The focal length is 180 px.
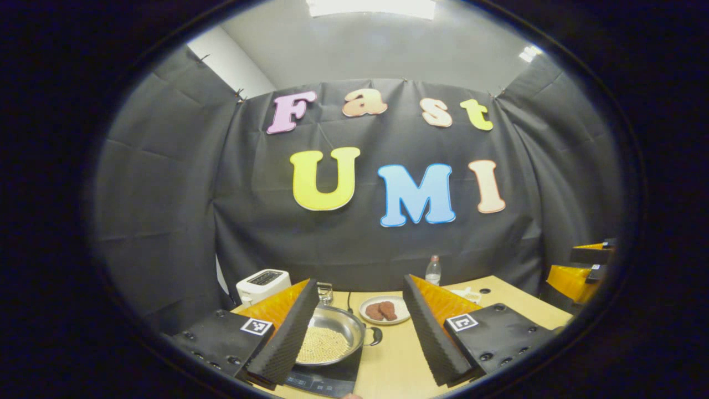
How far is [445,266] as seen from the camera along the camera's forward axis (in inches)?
29.14

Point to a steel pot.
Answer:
(332, 339)

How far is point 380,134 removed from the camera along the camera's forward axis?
0.840 metres

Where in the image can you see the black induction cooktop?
(327, 378)

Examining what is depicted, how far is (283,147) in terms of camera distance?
33.38 inches

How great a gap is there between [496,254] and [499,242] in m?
0.078

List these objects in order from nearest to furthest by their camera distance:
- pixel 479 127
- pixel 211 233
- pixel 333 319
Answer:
1. pixel 333 319
2. pixel 211 233
3. pixel 479 127

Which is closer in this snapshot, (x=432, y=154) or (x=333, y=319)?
(x=333, y=319)

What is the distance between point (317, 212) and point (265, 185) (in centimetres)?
32.3

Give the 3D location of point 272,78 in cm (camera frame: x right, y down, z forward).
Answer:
(-125.7, -214.6, 183.8)

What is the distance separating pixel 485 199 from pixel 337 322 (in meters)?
0.910

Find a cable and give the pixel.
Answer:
(349, 302)

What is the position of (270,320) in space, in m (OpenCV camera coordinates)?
(-0.046, 0.073, 0.068)

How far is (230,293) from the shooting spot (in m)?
0.757

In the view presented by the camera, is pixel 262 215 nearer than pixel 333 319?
No

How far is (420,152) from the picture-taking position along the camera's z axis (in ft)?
2.705

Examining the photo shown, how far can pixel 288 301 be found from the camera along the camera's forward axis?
0.095 metres

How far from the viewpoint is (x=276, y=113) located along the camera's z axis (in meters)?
0.888

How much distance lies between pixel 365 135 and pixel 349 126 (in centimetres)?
10.8

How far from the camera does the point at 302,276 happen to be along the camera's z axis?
0.774 meters
